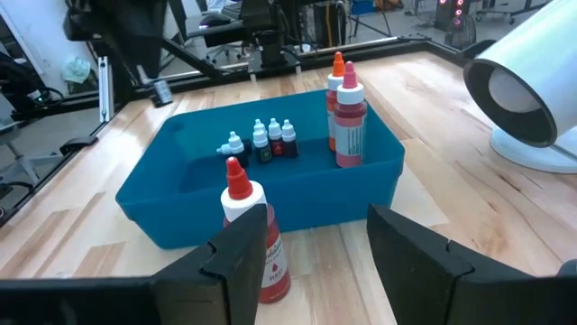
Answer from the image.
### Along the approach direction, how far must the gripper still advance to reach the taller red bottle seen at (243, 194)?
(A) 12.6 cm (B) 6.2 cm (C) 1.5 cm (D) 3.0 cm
(B) 6.2 cm

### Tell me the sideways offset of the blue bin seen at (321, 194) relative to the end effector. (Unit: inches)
0.7 in to the right.

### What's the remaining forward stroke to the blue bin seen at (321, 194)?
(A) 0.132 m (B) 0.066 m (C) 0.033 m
(A) 0.132 m

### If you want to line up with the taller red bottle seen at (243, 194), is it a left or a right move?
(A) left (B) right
(A) left

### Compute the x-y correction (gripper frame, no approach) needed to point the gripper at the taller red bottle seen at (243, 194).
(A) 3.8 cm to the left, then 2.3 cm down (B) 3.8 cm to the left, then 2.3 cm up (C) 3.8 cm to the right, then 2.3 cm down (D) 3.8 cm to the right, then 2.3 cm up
(A) 3.8 cm to the left, then 2.3 cm down

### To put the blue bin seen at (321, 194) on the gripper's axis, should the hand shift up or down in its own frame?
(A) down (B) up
(A) down

